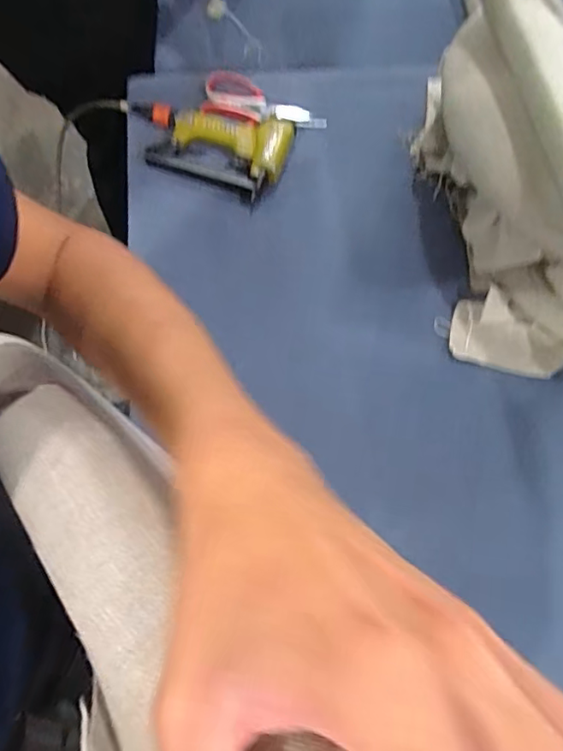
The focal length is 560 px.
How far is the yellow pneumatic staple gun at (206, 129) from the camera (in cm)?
83.3
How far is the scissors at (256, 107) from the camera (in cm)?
87.1
